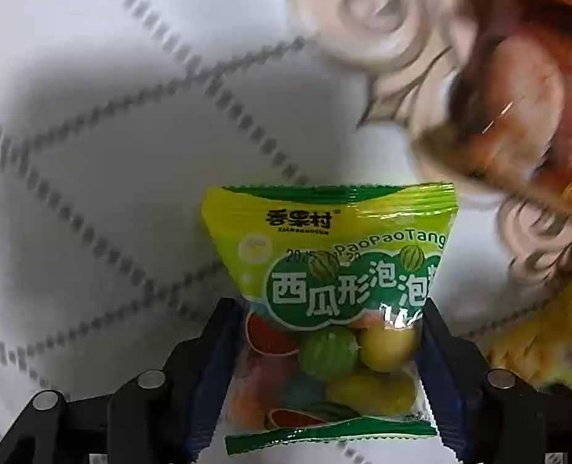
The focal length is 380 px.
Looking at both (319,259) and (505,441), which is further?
(319,259)

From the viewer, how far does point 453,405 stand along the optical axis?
0.222 feet

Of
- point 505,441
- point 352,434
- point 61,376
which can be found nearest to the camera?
point 505,441

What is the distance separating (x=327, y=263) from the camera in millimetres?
82

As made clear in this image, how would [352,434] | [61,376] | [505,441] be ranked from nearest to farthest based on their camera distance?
[505,441] → [352,434] → [61,376]

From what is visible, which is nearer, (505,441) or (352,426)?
(505,441)

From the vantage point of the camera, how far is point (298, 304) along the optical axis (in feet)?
0.28

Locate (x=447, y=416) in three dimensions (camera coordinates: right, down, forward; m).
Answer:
(0.034, 0.041, 0.071)

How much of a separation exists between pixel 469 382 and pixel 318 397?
36 mm

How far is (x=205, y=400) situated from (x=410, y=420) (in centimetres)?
5.0

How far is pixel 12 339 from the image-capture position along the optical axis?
3.94 inches

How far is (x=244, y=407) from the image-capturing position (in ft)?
0.29

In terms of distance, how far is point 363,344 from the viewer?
84mm

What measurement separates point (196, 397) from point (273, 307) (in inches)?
1.05

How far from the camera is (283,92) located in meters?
0.08

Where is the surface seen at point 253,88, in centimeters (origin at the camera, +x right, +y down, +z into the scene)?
(-0.8, -3.3, 8.3)

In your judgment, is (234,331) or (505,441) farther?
(234,331)

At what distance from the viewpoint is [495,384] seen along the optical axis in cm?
6.5

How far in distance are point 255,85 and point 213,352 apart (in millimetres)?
62

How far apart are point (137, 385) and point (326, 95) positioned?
7.7 cm

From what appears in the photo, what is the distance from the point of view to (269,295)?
0.276 ft

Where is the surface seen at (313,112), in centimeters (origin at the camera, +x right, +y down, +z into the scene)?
(0.6, -2.8, 8.5)
